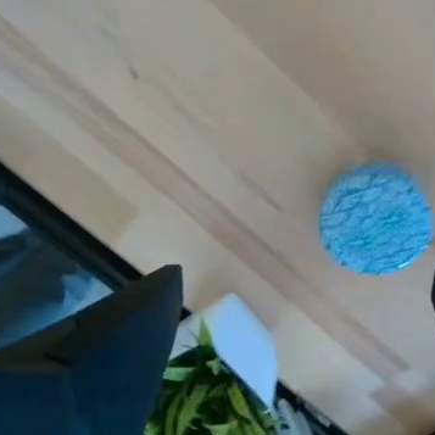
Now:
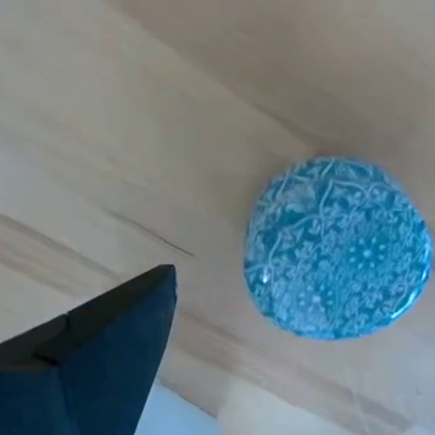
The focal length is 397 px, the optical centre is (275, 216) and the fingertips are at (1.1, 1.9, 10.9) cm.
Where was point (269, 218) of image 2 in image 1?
[338, 190]
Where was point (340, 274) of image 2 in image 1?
[376, 229]
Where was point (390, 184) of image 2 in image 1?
[411, 183]
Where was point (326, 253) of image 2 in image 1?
[370, 214]
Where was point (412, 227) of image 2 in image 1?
[421, 209]
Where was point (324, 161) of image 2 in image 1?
[377, 163]
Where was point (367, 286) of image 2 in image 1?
[391, 240]
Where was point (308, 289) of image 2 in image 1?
[356, 235]
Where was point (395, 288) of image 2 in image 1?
[408, 244]
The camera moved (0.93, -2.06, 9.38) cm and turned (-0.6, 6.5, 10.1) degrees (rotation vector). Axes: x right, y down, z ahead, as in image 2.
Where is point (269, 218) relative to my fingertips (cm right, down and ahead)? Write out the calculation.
In image 1: (338, 190)
Lens distortion: small
With the camera's turn undone = (338, 190) rotated by (0.6, -6.5, -10.1) degrees = (287, 180)
Disparity in y = 180 - 218 = -38 px
Pixels from centre = 180 - 216 = -36 px
Depth = (focal length × move down - pixels from centre × move ahead) / disparity = (397 × (-2.06) - (-36) × 9.38) / (-38) = (-817.82 - (-337.68)) / (-38) = -480.14 / (-38) = 12.6 cm
Right of the camera = (x - centre x) × depth / focal length = (269 - 275) × 12.6 / 397 = -0.2 cm
Down from the camera = (y - centre y) × depth / focal length = (218 - 216) × 12.6 / 397 = 0.1 cm
Offset = (right, down, depth) - fingertips = (-0.2, 0.1, 12.6) - (1.1, 1.9, 10.9) = (-1.3, -1.8, 1.7) cm
If I closed now, would that point be between the fingertips? no
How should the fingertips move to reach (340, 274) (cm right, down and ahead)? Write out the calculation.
In image 1: (376, 229)
Lens distortion: small
With the camera's turn undone = (376, 229) rotated by (0.6, -6.5, -10.1) degrees = (330, 211)
Disparity in y = 211 - 274 = -63 px
Pixels from centre = 211 - 216 = -5 px
Depth = (focal length × move down - pixels from centre × move ahead) / disparity = (397 × (-2.06) - (-5) × 9.38) / (-63) = (-817.82 - (-46.9)) / (-63) = -770.92 / (-63) = 12.2 cm
Right of the camera = (x - centre x) × depth / focal length = (340 - 275) × 12.2 / 397 = 2.0 cm
Down from the camera = (y - centre y) × depth / focal length = (274 - 216) × 12.2 / 397 = 1.8 cm
Offset = (right, down, depth) - fingertips = (2.0, 1.8, 12.2) - (1.1, 1.9, 10.9) = (0.9, -0.1, 1.3) cm
If I closed now, would that point be between the fingertips? maybe
